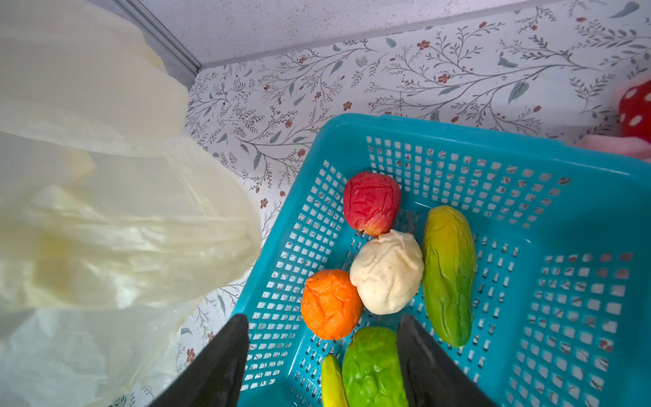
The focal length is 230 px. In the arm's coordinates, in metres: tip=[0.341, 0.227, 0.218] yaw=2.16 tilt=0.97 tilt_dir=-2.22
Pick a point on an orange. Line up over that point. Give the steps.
Orange: at (331, 306)
Where the gripper would land: (389, 316)
Offset right in the picture ≈ -0.059 m
Offset up in the picture ≈ 0.008 m
Picture right, in the arm's axes = (cos(yaw), sin(yaw)) = (cos(2.16), sin(2.16)) = (-0.556, 0.831)
Picture up, in the arm's axes = (-sin(yaw), cos(yaw)) = (-0.831, -0.556)
Move = offset right · picture right + offset up · picture up = -0.059 · (-0.556, 0.831) + 0.008 · (-0.831, -0.556) = (0.026, -0.053) m
Target = tip + move = (0.341, 0.227) + (0.026, -0.053) = (0.367, 0.174) m
Distance to move = √(0.026² + (-0.053)²) = 0.059 m
Lined up already (within 0.02 m)? 0.059 ≥ 0.02, so no
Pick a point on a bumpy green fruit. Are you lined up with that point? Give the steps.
Bumpy green fruit: at (448, 245)
Where the gripper would land: (389, 316)
Offset right in the picture ≈ 0.064 m
Offset up in the picture ≈ 0.057 m
Picture right, in the arm's axes = (cos(yaw), sin(yaw)) = (cos(2.16), sin(2.16)) = (-0.556, 0.831)
Picture up, in the arm's axes = (-sin(yaw), cos(yaw)) = (-0.831, -0.556)
Move = offset right · picture right + offset up · picture up = 0.064 · (-0.556, 0.831) + 0.057 · (-0.831, -0.556) = (-0.083, 0.021) m
Target = tip + move = (0.341, 0.227) + (-0.083, 0.021) = (0.258, 0.248) m
Distance to move = √((-0.083)² + 0.021²) = 0.086 m
Lined up (within 0.02 m)? 0.086 ≥ 0.02, so no
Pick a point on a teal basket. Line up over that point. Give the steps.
Teal basket: at (554, 204)
Where the gripper would land: (389, 316)
Offset right in the picture ≈ 0.147 m
Offset up in the picture ≈ 0.079 m
Picture right, in the arm's axes = (cos(yaw), sin(yaw)) = (cos(2.16), sin(2.16)) = (-0.556, 0.831)
Picture up, in the arm's axes = (-sin(yaw), cos(yaw)) = (-0.831, -0.556)
Move = offset right · picture right + offset up · picture up = 0.147 · (-0.556, 0.831) + 0.079 · (-0.831, -0.556) = (-0.147, 0.078) m
Target = tip + move = (0.341, 0.227) + (-0.147, 0.078) = (0.194, 0.305) m
Distance to move = √((-0.147)² + 0.078²) = 0.166 m
Lined up already (within 0.02 m)? 0.166 ≥ 0.02, so no
